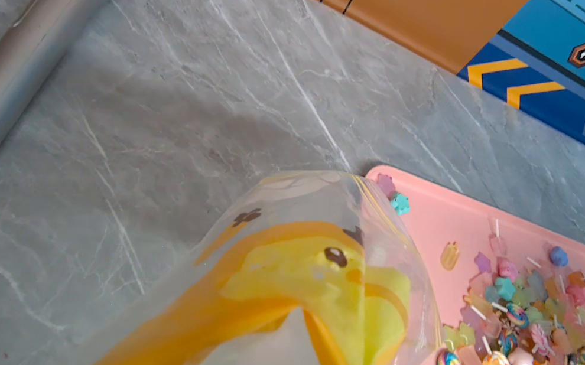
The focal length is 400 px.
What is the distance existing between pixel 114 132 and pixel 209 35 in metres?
0.138

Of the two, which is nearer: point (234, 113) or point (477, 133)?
point (234, 113)

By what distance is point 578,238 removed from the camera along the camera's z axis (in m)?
0.502

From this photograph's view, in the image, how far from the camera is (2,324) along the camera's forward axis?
0.873 feet

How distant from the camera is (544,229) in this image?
0.461 metres

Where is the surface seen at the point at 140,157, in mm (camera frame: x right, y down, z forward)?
(-116, -20, 337)

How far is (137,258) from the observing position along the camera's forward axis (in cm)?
30.5

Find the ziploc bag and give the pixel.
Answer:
(293, 285)

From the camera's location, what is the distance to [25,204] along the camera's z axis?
29.6cm

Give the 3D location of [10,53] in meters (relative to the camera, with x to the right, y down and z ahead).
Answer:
(-0.186, -0.083, 0.301)

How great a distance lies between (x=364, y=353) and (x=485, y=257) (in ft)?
1.284

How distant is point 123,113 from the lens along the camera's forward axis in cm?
34.7

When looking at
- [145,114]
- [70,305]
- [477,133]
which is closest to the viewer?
[70,305]

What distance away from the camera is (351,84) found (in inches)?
18.22

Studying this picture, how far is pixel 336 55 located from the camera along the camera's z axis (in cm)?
47.4

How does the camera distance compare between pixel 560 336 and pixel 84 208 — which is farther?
pixel 560 336

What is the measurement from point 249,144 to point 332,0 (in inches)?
10.82

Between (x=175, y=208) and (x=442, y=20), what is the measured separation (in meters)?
0.425
